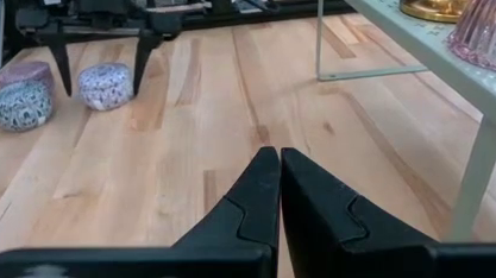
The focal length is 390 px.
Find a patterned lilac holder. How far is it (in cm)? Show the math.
Position in the image: (106, 93)
Edge pixels: (80, 90), (131, 83)
Apparent span = sqrt((131 - 80)**2 + (90 - 83)**2) = 51 px
Real span ~ 5.8 cm
Distance from the camera = focal length * real span / apparent span = 390 * 5.8 / 51 = 44.4 cm
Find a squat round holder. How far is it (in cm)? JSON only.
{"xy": [19, 103], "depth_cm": 41.4}
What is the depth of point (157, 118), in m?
0.439
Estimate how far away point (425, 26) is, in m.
0.242
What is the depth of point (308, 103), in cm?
44.4
